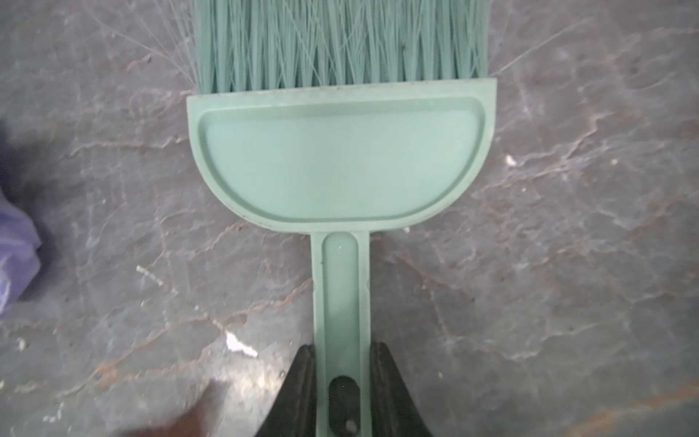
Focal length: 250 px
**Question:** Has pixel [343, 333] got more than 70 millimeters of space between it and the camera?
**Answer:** Yes.

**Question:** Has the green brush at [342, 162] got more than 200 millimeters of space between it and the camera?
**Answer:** No.

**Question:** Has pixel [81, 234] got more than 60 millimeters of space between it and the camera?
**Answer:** Yes.

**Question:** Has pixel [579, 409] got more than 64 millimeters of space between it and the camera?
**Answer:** Yes.

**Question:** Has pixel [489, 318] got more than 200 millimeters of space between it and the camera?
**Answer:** No.

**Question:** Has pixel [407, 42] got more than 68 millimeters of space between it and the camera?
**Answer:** Yes.

